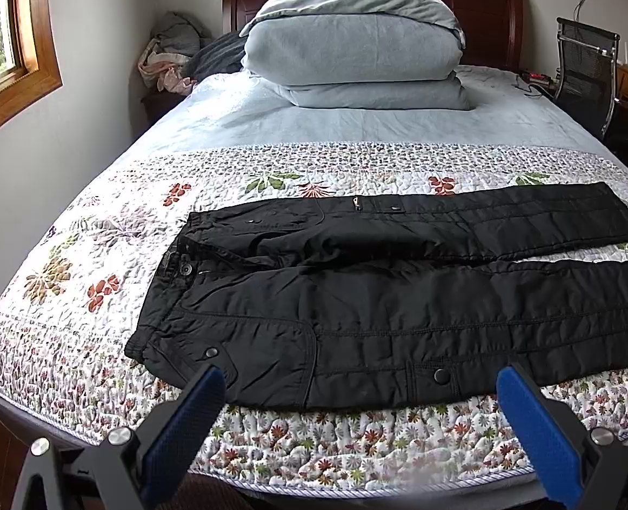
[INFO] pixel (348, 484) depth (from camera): 24.5 centimetres
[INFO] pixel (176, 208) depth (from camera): 61.4 centimetres
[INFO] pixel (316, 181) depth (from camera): 64.8 centimetres
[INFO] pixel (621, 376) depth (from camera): 24.5 centimetres
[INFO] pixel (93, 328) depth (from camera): 38.9 centimetres
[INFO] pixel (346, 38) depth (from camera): 90.3 centimetres
